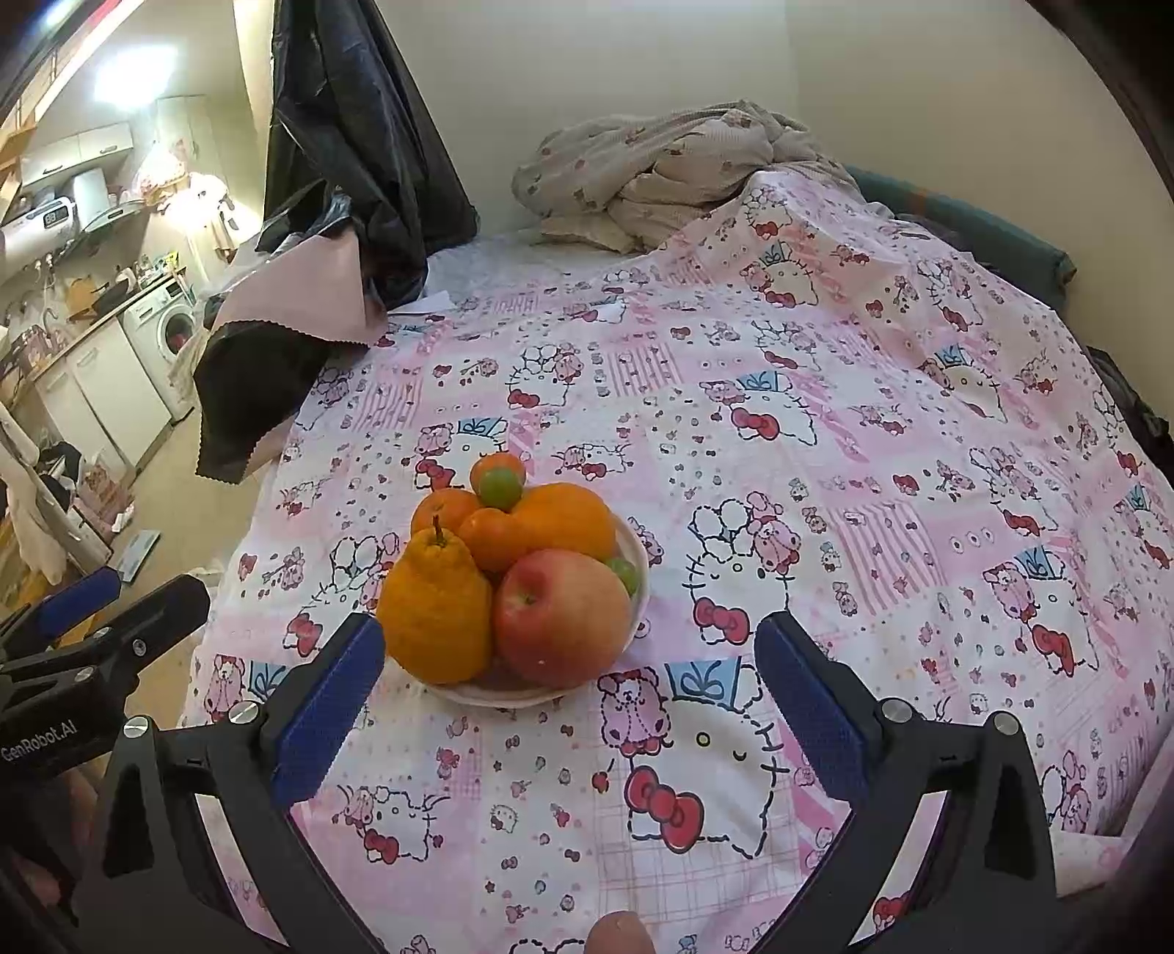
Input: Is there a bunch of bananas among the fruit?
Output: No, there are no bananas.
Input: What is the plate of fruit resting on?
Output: The plate of fruit is resting on a bed covered with a pink and white cartoon-print sheet.
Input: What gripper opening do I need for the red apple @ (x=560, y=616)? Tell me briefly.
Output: roughly 0.079m
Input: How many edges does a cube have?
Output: A cube has twelve edges.
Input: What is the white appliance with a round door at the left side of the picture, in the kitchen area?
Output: A washing machine
